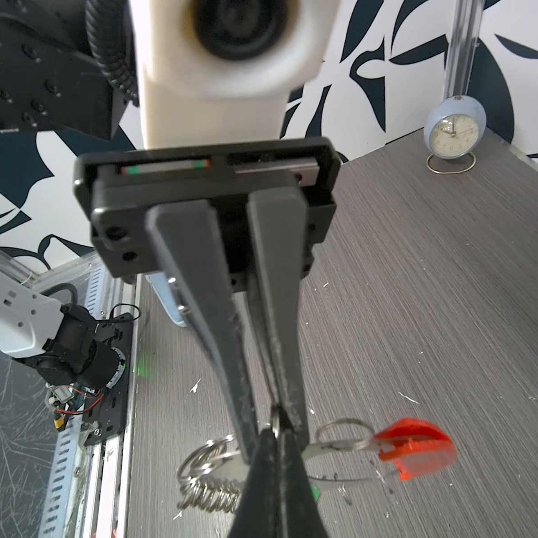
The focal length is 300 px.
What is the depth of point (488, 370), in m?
0.348
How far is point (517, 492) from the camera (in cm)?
28.7
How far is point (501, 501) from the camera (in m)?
0.287
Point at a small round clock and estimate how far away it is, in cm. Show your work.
Location: (456, 124)
Opposite edges: (424, 126), (478, 142)
Span in the image = sqrt((478 - 424)**2 + (142 - 126)**2) = 56 px
Actual span ~ 8.7 cm
Depth = focal length * actual span / span in the image = 300 * 8.7 / 56 = 46.6 cm
